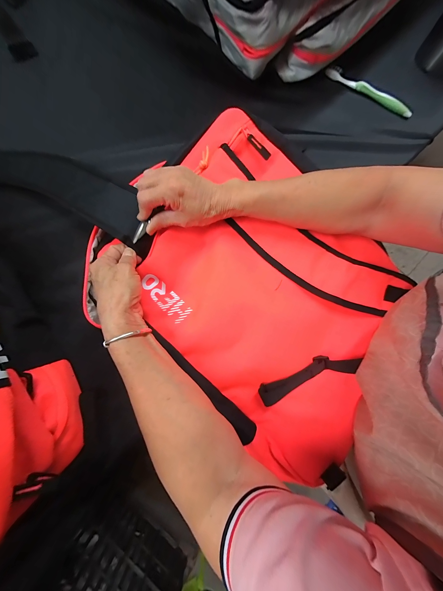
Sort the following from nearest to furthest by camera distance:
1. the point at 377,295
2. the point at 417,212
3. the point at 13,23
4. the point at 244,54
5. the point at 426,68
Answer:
1. the point at 417,212
2. the point at 377,295
3. the point at 244,54
4. the point at 426,68
5. the point at 13,23

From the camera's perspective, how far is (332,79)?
1.337 feet

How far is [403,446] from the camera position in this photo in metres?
0.155

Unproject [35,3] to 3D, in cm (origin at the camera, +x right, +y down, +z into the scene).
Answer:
(-41.2, -64.9, 44.4)

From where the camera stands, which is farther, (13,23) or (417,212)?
(13,23)

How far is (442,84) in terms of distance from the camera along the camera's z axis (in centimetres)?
41.6

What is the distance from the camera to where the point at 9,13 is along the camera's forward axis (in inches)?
17.56

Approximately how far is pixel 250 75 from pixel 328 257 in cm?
36.9

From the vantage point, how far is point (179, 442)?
186 mm

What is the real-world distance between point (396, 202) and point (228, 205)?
8.03 inches

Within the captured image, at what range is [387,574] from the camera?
0.112 metres

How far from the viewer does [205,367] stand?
0.291 metres

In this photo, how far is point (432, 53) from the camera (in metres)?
0.392

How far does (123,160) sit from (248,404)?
0.483 meters

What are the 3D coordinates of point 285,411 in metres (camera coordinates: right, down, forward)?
(0.095, 0.174, 0.301)

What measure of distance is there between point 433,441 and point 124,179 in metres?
0.529

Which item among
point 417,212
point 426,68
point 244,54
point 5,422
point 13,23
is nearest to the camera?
point 5,422

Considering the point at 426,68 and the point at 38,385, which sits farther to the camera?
the point at 426,68

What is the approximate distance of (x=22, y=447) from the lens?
0.704 ft

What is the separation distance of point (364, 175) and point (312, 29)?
11.32 inches

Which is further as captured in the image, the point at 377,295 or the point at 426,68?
the point at 426,68

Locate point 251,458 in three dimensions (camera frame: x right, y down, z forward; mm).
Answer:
(34, 184, 225)

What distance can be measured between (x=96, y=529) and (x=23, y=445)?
1.451 ft
